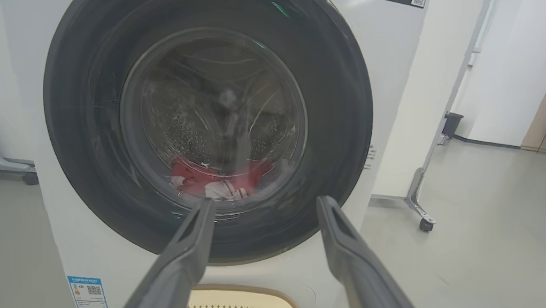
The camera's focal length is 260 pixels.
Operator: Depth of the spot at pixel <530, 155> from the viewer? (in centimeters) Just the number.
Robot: 293.2
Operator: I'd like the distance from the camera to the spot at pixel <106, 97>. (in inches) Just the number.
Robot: 14.8
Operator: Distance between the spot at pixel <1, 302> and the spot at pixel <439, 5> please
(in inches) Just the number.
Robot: 59.4
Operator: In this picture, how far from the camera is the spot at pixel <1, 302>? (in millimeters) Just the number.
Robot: 514
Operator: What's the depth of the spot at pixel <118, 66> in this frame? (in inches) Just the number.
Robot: 14.5
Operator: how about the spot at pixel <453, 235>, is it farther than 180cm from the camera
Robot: no
